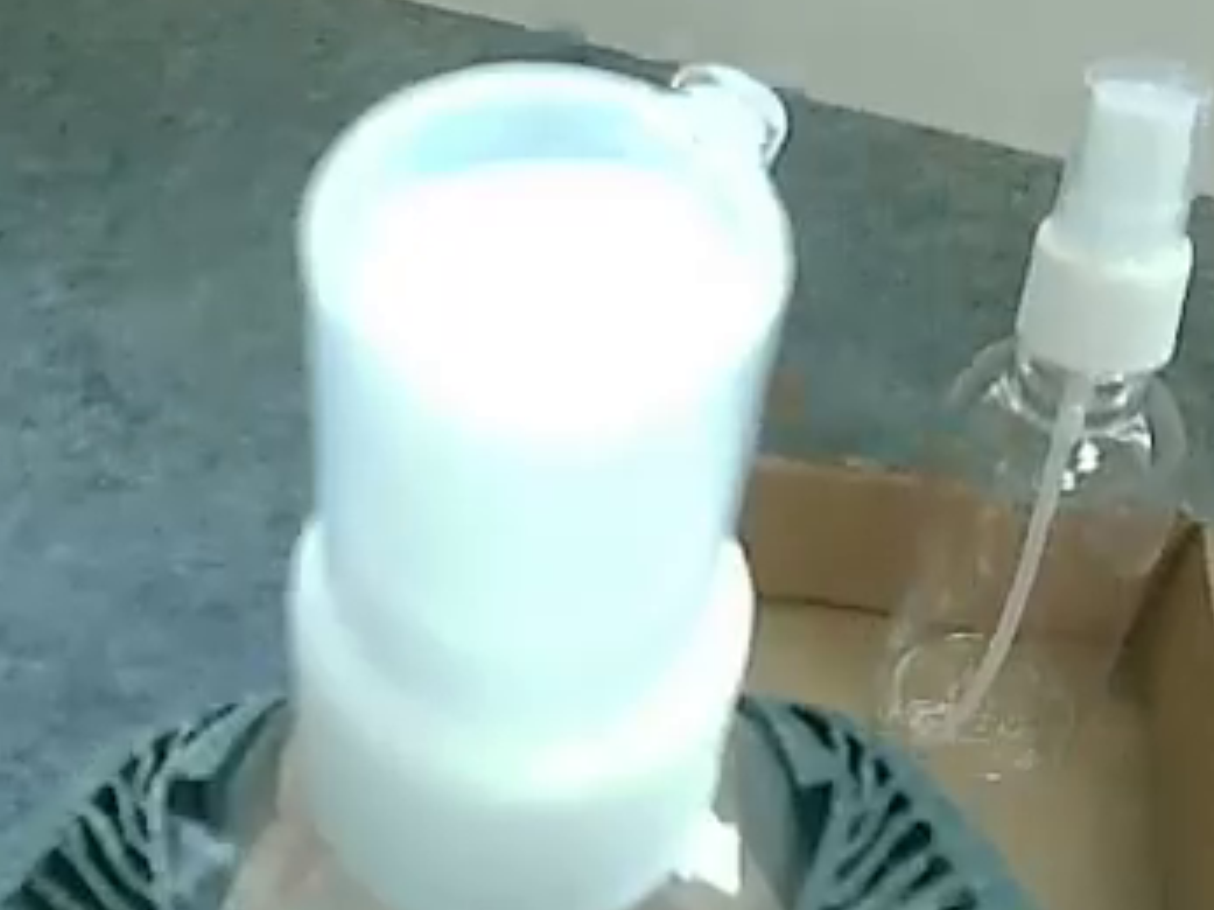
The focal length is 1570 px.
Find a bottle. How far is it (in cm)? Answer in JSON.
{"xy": [1058, 456], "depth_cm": 25.0}
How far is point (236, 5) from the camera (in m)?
0.516
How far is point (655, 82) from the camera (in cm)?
48.3
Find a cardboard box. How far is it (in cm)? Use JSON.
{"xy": [1142, 841], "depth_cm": 29.8}
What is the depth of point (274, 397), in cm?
38.8
